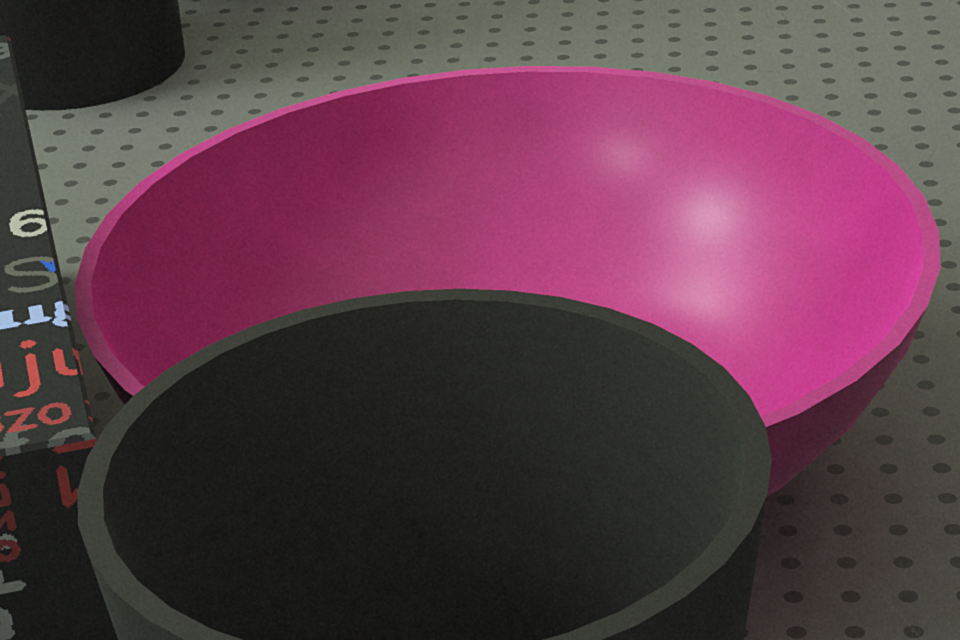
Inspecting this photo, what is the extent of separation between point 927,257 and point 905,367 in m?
0.062

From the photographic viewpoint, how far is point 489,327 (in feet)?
0.980

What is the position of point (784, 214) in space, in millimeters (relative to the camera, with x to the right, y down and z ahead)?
(62, -21, 456)

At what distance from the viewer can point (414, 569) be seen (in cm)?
31.3

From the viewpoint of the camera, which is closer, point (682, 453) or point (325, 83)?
point (682, 453)

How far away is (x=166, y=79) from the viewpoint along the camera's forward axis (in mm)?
607

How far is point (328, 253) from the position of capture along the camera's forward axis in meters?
0.472

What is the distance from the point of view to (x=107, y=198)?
1.793 feet

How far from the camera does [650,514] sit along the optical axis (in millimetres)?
295

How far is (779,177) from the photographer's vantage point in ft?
1.503

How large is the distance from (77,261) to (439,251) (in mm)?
94

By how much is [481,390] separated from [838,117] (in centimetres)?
28.0

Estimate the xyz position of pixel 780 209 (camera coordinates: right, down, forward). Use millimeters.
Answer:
(61, -23, 457)

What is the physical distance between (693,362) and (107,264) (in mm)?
173

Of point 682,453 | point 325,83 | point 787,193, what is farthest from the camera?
point 325,83

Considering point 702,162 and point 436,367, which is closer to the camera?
point 436,367

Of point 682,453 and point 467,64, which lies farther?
point 467,64

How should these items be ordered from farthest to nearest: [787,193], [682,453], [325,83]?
[325,83], [787,193], [682,453]

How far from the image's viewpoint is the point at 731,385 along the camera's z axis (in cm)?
27.5

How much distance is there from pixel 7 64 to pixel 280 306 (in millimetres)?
78

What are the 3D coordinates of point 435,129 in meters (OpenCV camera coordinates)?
(-0.010, -0.041, 0.482)

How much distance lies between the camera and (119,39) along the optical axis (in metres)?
0.590
